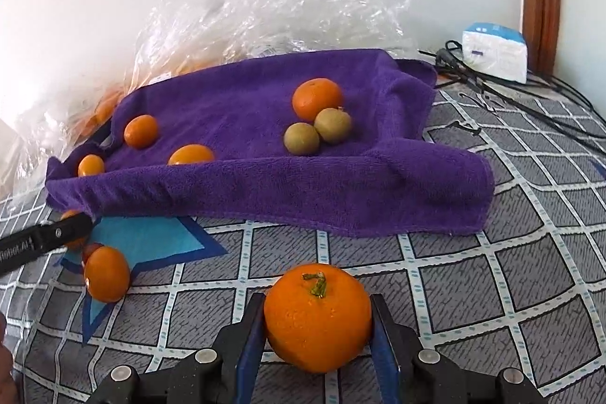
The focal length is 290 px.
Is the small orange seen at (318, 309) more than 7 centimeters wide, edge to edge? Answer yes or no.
no
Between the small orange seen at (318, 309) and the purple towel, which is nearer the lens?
the small orange
